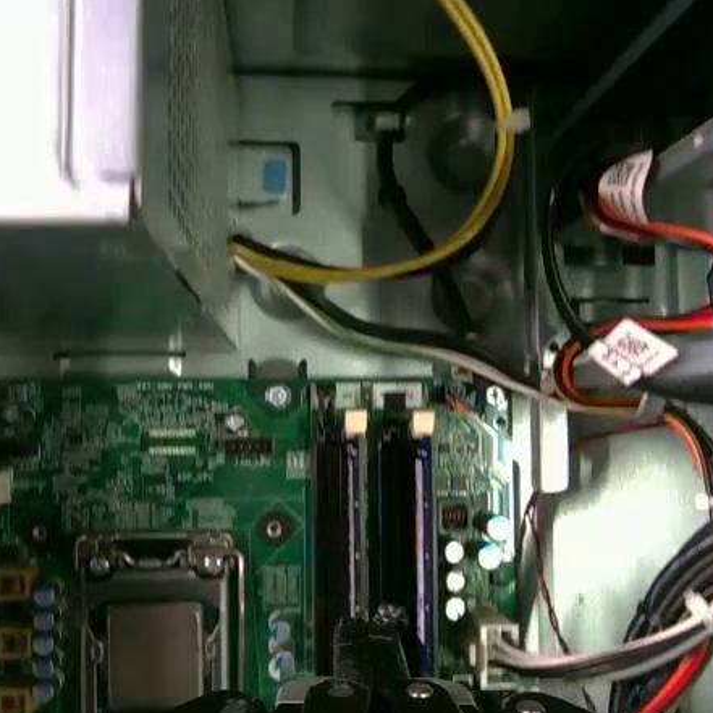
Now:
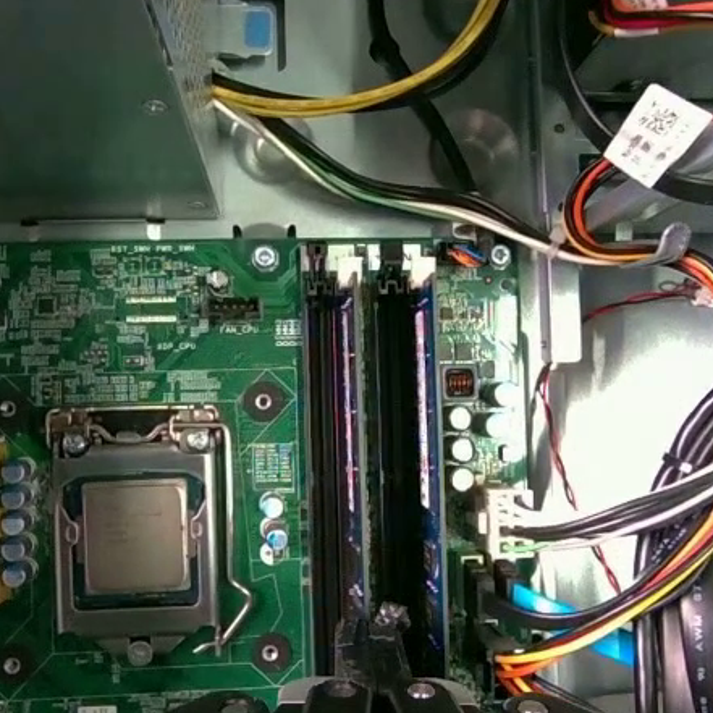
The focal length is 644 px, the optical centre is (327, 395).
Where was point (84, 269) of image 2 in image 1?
[112, 404]
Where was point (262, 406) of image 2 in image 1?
[273, 533]
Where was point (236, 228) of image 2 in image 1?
[251, 363]
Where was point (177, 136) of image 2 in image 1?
[203, 328]
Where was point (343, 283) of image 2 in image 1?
[350, 434]
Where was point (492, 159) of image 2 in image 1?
[490, 297]
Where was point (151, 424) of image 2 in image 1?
[171, 550]
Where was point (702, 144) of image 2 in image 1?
[673, 363]
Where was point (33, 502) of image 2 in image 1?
[61, 619]
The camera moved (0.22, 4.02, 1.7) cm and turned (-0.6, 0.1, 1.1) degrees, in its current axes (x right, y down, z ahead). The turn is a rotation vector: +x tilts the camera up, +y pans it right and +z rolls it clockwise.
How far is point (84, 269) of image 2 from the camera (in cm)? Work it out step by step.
Match in image 1: (112, 404)
Lens distortion: small
Corrected for the turn = (112, 404) rotated by (0.6, -0.1, -1.1) degrees = (111, 401)
Disparity in y = 401 - 269 = 132 px
Pixels from centre = 401 - 395 = 6 px
Depth = (focal length × move down - pixels from centre × move ahead) / disparity = (644 × 4.02 - 6 × 1.7) / 132 = (2588.88 - 10.2) / 132 = 2578.68 / 132 = 19.5 cm
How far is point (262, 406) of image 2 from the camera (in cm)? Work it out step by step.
Match in image 1: (273, 533)
Lens distortion: small
Corrected for the turn = (273, 533) rotated by (0.6, -0.1, -1.1) degrees = (275, 527)
Disparity in y = 527 - 406 = 121 px
Pixels from centre = 527 - 395 = 132 px
Depth = (focal length × move down - pixels from centre × move ahead) / disparity = (644 × 4.02 - 132 × 1.7) / 121 = (2588.88 - 224.4) / 121 = 2364.48 / 121 = 19.5 cm
